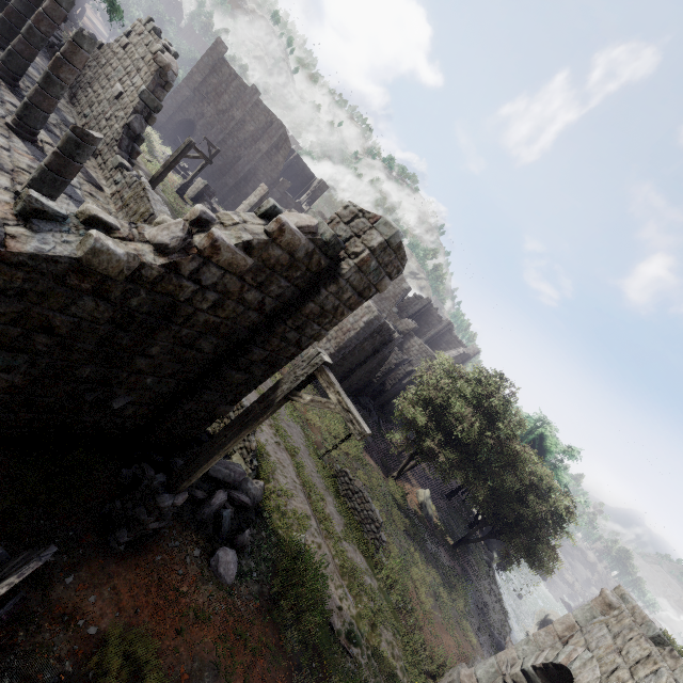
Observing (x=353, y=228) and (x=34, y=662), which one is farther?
(x=353, y=228)

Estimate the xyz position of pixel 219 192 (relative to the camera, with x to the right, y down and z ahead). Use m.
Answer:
(-15.70, -19.13, 43.88)

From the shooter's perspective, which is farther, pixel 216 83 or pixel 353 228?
pixel 216 83

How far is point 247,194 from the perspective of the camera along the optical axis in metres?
45.2

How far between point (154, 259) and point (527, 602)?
63.9 metres

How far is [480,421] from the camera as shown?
16578mm

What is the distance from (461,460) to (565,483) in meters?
20.3

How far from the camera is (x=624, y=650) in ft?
23.6

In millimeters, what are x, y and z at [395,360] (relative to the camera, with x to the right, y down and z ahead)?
(4552, 1577, 28844)

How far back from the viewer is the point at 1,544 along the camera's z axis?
456 cm

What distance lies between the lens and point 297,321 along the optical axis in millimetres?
6844

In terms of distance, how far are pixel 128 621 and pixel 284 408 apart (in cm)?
984

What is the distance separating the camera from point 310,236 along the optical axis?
579cm

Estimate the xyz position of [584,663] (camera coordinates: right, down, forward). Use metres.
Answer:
(5.28, 6.99, 7.42)

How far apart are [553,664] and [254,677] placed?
7.21m

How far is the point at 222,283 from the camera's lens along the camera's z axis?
5391 millimetres

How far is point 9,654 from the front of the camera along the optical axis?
3.96m

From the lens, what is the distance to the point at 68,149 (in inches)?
297

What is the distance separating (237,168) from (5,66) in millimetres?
34681

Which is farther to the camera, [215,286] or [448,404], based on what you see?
[448,404]

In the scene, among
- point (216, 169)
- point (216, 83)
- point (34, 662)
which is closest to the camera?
point (34, 662)

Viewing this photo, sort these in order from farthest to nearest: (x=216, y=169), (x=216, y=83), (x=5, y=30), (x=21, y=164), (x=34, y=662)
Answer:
(x=216, y=169)
(x=216, y=83)
(x=5, y=30)
(x=21, y=164)
(x=34, y=662)

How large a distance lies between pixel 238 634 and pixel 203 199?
97.4 ft
